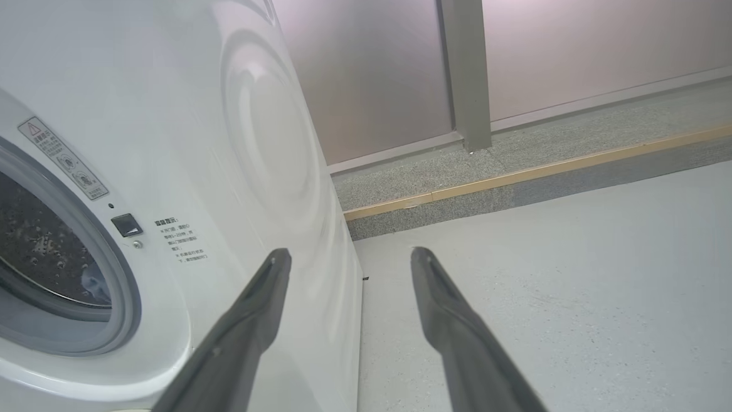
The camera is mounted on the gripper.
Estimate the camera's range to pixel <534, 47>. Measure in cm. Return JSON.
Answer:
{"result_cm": 108.5}
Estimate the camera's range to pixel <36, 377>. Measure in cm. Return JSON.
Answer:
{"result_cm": 41.6}
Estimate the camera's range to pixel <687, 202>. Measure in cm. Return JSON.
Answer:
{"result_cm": 78.8}
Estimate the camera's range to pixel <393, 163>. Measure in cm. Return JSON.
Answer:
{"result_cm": 122.1}
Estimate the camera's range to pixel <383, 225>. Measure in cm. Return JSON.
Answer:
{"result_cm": 100.9}
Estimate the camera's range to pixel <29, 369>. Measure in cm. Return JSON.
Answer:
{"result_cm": 41.4}
